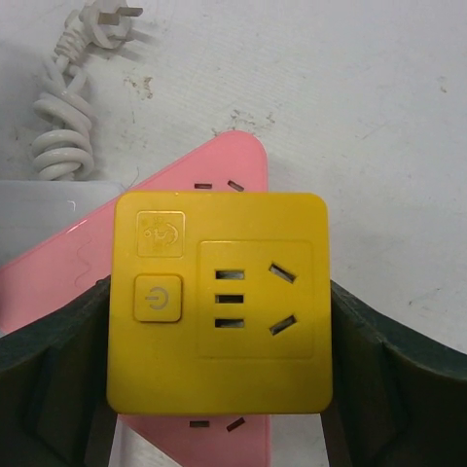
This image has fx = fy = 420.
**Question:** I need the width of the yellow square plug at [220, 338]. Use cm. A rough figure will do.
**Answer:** Something like 6 cm.

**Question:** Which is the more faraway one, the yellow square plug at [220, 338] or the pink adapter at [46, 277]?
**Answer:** The pink adapter is more distant.

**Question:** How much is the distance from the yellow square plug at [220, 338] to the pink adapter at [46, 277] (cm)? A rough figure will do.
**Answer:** I get 9 cm.

